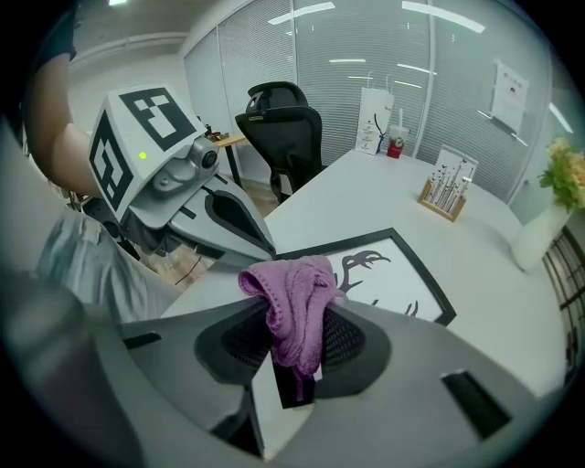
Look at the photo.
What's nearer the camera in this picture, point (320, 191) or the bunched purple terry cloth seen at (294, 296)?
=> The bunched purple terry cloth seen at (294, 296).
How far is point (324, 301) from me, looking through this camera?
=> Roughly 7.9 cm.
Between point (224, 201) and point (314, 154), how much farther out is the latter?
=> Roughly 47.2 cm.
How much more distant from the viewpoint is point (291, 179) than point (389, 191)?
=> Roughly 53.8 cm.
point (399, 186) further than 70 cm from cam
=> No.
